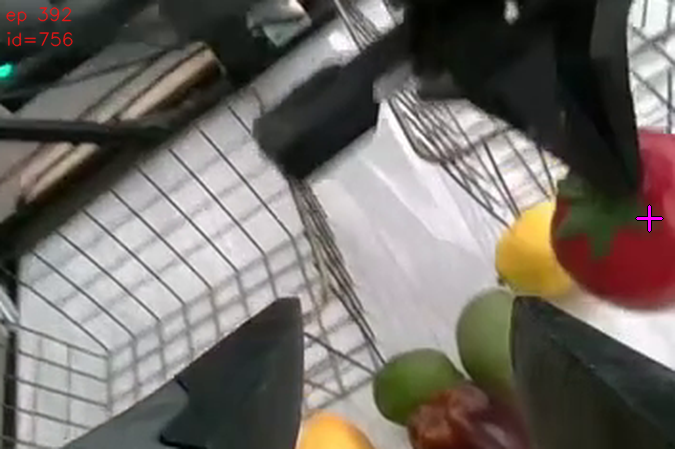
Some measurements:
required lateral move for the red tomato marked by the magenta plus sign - Right
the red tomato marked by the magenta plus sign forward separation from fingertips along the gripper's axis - 113 mm
